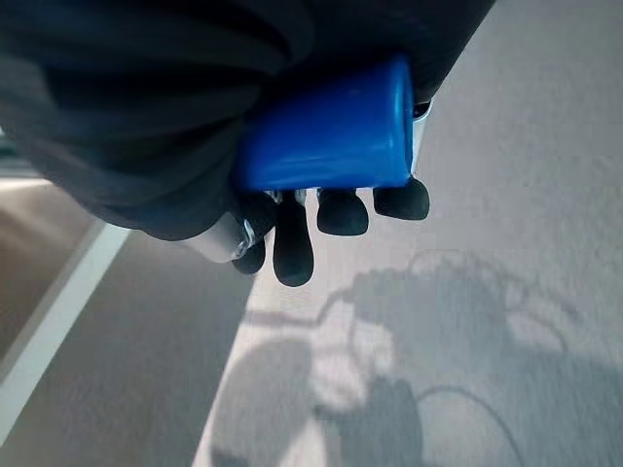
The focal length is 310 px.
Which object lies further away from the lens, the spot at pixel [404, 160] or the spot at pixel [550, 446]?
The spot at pixel [550, 446]

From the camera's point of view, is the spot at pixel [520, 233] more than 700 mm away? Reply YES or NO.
NO

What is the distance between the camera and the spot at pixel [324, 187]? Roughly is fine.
~89 mm

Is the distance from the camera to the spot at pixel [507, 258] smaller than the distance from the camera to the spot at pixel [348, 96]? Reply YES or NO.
NO

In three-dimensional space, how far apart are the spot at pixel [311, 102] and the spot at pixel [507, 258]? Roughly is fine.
~308 mm

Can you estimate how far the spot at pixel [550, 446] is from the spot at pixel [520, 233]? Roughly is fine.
~187 mm

